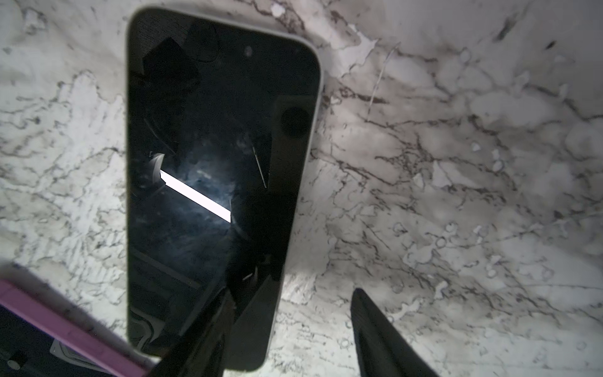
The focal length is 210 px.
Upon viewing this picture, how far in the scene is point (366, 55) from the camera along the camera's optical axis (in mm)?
84

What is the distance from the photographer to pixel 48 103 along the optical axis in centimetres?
8.7

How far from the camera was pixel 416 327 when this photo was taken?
0.372ft

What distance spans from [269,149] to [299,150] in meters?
0.012

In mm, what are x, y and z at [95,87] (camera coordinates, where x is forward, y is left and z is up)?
(86, 80, 36)

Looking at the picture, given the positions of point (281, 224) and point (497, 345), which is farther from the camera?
point (497, 345)

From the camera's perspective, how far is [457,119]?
9.0cm

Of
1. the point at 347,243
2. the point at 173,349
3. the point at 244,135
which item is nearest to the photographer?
the point at 173,349

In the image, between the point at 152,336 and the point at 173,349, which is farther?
the point at 152,336

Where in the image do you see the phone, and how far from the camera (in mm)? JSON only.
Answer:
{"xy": [212, 130], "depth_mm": 82}

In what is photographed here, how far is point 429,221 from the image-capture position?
10.0cm

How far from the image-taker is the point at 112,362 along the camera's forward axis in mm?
108

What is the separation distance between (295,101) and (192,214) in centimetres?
6.1

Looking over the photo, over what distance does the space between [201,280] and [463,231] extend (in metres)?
0.126

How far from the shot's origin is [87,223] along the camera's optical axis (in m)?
0.099

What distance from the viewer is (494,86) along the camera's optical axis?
87 mm

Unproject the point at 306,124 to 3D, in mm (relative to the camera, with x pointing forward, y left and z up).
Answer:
(80, -5, 20)

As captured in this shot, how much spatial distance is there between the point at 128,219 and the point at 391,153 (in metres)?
0.118
